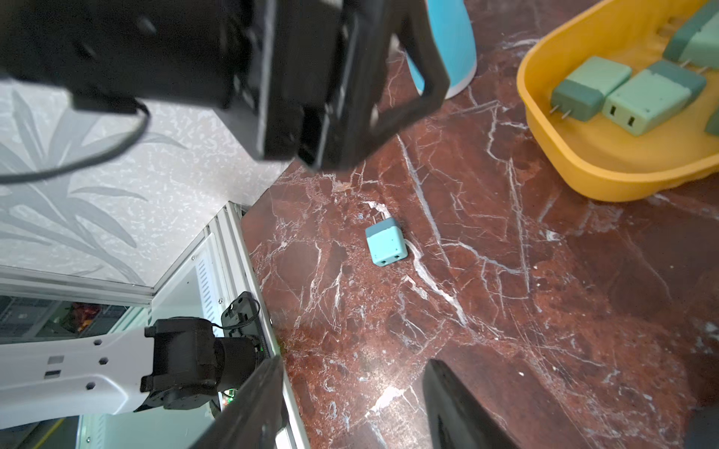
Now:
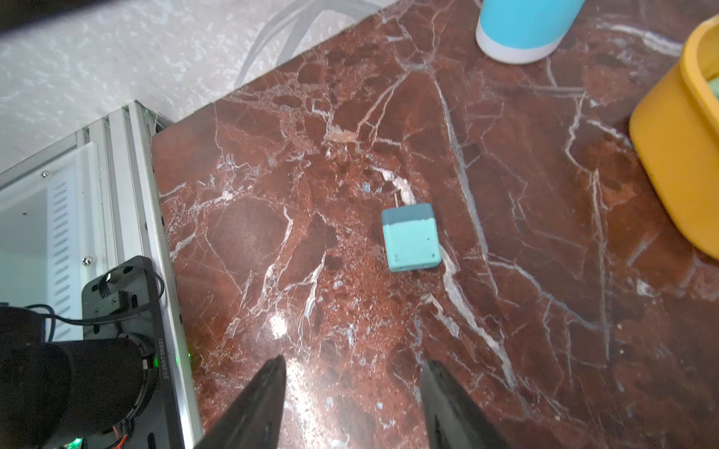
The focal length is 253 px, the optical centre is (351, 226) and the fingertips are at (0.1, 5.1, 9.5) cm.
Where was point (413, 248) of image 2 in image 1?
[384, 249]
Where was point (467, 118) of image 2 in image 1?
[418, 149]
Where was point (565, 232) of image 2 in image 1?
[491, 210]
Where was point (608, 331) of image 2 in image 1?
[527, 272]
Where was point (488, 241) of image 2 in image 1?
[439, 230]
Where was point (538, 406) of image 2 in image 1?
[483, 333]
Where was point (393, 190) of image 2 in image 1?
[377, 213]
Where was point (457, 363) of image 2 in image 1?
[428, 316]
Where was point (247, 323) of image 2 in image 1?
[304, 317]
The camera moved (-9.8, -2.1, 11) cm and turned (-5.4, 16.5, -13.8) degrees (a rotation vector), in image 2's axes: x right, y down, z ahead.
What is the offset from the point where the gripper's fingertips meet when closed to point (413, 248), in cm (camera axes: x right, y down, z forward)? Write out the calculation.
In image 1: (384, 249)
Lens distortion: small
Corrected for the turn = (384, 249) rotated by (5.4, -16.5, 13.8) degrees = (308, 224)
Parallax in x = 308 - 413 = -105 px
Pixels from centre = 308 - 351 = -43 px
Depth = (focal length * move right - pixels from centre * move ahead) / parallax = (253 * (-9.8) - (-43) * 11) / (-105) = (-2479.4 - (-473)) / (-105) = -2006.4 / (-105) = 19.1 cm
Right of the camera = (x - centre x) * depth / focal length = (413 - 351) * 19.1 / 253 = 4.7 cm
Down from the camera = (y - centre y) * depth / focal length = (248 - 226) * 19.1 / 253 = 1.7 cm
Offset = (right, down, depth) - fingertips = (4.7, 1.7, 19.1) - (0.1, 5.1, 9.5) = (4.6, -3.4, 9.6) cm
If I closed now, would that point be between the fingertips? no
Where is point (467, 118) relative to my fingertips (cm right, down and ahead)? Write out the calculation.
In image 1: (418, 149)
Lens distortion: small
Corrected for the turn = (418, 149) rotated by (5.4, -16.5, 13.8) degrees = (364, 136)
Parallax in x = 364 - 467 = -103 px
Pixels from centre = 364 - 351 = 13 px
Depth = (focal length * move right - pixels from centre * move ahead) / parallax = (253 * (-9.8) - 13 * 11) / (-103) = (-2479.4 - 143) / (-103) = -2622.4 / (-103) = 25.5 cm
Right of the camera: about 11.8 cm
Down from the camera: about -10.1 cm
Offset = (right, down, depth) - fingertips = (11.8, -10.1, 25.5) - (0.1, 5.1, 9.5) = (11.7, -15.2, 16.0) cm
If I closed now, would that point be between the fingertips? no
